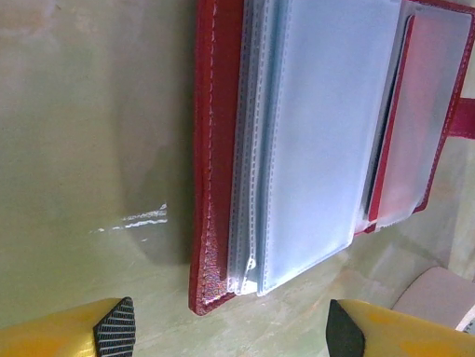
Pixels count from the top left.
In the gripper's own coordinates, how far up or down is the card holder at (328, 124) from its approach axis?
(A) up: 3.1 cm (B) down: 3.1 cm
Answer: A
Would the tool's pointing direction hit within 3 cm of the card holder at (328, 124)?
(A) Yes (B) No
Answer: B
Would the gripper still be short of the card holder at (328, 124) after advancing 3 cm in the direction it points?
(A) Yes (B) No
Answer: A
